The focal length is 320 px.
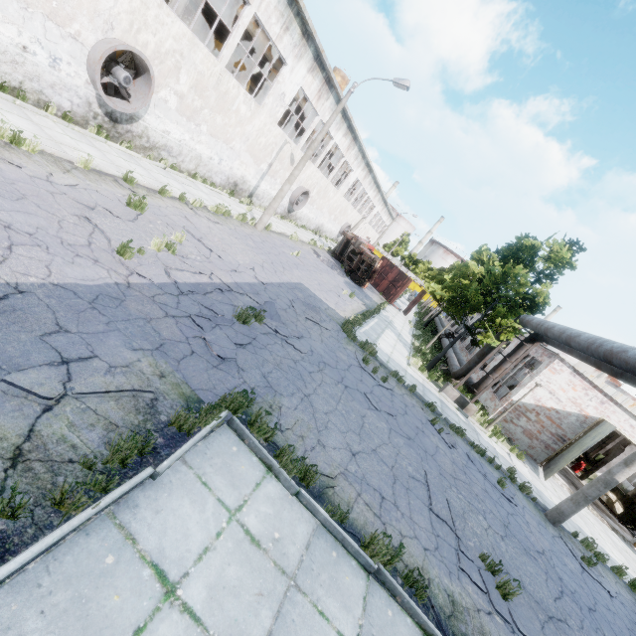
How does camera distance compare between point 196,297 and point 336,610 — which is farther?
point 196,297

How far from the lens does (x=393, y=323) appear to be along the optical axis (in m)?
23.3

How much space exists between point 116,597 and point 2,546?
982mm

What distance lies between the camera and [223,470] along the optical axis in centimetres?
431

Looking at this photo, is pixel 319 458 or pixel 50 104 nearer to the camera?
pixel 319 458

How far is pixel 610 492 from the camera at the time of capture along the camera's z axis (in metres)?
21.3

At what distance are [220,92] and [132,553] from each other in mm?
18724

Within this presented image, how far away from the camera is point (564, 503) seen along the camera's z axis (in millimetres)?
11055

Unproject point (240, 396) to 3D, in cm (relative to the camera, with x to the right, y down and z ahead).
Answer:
(-128, 130, 529)

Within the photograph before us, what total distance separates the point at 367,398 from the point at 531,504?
7773 mm

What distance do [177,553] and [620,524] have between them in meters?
26.1

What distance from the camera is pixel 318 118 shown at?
2336 cm

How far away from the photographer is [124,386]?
4.29 metres

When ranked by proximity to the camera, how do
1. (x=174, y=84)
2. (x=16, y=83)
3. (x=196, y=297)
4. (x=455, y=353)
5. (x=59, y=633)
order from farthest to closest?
(x=455, y=353) → (x=174, y=84) → (x=16, y=83) → (x=196, y=297) → (x=59, y=633)

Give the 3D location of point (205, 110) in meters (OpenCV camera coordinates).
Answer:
(-5.60, -10.29, 15.80)

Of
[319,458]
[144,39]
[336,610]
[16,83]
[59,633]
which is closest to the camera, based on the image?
[59,633]

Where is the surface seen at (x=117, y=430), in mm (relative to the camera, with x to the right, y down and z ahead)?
(-2399, 1352, 3811)

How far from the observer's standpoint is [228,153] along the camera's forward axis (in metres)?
18.9

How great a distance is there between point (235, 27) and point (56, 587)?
757 inches

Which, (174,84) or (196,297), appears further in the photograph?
(174,84)

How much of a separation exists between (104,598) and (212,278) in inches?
286

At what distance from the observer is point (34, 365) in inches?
149

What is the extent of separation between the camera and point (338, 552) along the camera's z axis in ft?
14.7
